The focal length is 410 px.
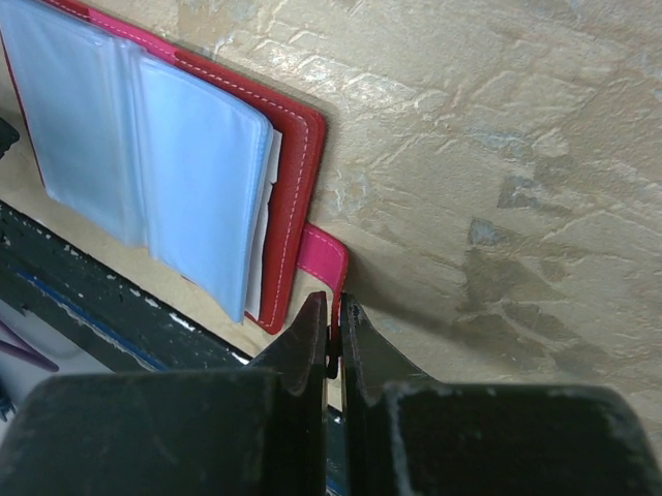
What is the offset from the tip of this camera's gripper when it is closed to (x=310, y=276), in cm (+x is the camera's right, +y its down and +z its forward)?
(-0.9, -0.9, 0.7)

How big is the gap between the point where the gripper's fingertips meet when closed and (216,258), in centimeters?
4.9

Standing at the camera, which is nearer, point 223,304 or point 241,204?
point 241,204

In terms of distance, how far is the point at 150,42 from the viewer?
134 mm

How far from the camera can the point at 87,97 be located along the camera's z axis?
15.1cm

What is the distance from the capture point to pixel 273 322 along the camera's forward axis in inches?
6.81

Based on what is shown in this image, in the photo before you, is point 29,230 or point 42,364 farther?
point 42,364

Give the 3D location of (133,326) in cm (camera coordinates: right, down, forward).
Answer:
(-13.2, 4.6, 26.0)

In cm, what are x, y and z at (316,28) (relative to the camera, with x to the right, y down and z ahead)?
(-0.6, -6.1, 11.0)

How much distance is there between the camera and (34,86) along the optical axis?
16.3 cm

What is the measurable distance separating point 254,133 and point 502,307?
9.1 centimetres

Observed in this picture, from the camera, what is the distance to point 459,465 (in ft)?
0.10

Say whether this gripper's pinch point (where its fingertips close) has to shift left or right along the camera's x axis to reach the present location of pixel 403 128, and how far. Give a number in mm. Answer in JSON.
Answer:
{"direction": "right", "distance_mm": 19}

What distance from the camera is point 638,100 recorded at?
8.4 cm

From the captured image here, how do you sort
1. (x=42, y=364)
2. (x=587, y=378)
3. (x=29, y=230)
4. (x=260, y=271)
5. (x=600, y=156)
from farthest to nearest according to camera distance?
(x=42, y=364), (x=29, y=230), (x=260, y=271), (x=587, y=378), (x=600, y=156)

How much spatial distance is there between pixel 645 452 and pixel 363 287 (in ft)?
0.39

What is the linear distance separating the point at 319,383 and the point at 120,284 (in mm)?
209

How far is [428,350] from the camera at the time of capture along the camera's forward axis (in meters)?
0.15

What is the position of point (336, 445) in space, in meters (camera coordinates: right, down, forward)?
(-0.001, 0.098, 0.208)

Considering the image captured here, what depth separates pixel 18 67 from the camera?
0.531 feet

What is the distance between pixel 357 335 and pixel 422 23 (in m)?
0.08

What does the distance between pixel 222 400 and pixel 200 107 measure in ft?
0.38

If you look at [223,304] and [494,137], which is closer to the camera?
[494,137]

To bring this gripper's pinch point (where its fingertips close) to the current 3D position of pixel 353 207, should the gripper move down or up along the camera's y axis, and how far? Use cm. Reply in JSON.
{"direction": "up", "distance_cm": 3.3}

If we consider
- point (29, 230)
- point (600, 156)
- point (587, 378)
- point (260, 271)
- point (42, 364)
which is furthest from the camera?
point (42, 364)

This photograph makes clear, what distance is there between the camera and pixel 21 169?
236 millimetres

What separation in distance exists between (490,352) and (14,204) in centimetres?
30.1
